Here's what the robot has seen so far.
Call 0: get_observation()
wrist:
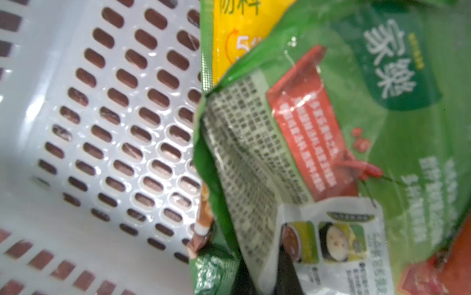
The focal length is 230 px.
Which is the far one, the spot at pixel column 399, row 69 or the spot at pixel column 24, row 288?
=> the spot at pixel column 24, row 288
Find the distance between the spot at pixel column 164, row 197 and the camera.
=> 130mm
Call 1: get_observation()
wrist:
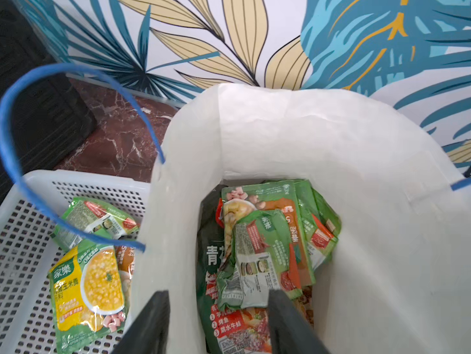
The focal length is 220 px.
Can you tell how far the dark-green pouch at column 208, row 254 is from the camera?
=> 334mm
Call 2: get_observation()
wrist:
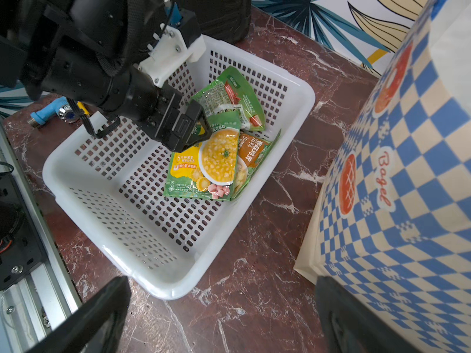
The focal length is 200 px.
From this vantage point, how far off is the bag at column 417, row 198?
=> 109mm
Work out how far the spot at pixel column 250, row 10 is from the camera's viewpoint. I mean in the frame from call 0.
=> 79mm
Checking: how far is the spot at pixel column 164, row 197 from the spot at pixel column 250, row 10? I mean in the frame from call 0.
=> 94mm
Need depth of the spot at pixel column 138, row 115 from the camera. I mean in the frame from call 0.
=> 119mm
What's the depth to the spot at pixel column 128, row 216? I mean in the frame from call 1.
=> 400mm
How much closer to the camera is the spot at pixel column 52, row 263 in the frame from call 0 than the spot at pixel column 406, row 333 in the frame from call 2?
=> 82mm
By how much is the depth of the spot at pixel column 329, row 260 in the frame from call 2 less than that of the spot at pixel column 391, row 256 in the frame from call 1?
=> 39mm
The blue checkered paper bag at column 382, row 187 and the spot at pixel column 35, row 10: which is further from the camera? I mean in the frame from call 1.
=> the spot at pixel column 35, row 10
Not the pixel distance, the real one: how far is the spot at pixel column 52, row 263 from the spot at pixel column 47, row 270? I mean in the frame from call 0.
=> 3mm
